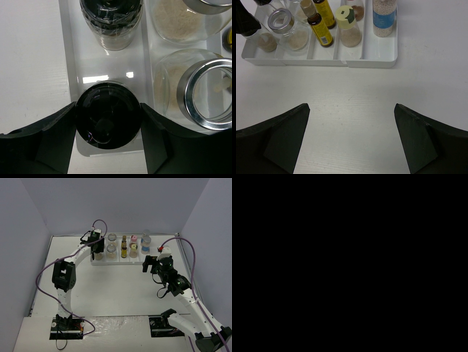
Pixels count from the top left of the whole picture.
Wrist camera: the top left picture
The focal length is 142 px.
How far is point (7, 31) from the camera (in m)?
0.231
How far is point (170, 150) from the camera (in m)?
0.063
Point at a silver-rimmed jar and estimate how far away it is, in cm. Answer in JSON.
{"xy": [206, 92], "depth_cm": 22.9}
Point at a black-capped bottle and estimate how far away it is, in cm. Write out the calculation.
Pixel: (108, 114)
Edges: (90, 87), (124, 144)
Size in the image = sqrt((124 - 90)**2 + (144 - 87)**2) = 66 px
Physical size ~ 5.7 cm
Distance = focal length * physical size / size in the image = 142 * 5.7 / 66 = 12.3 cm
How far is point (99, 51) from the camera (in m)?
0.229
